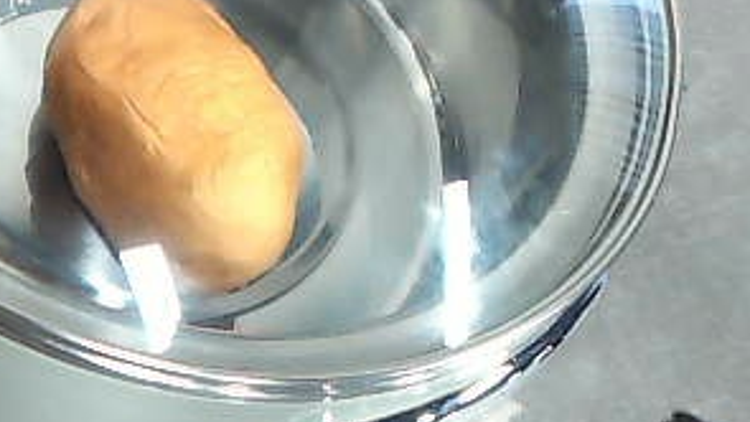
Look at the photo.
the potato width, estimated (centimetres) = 8.6
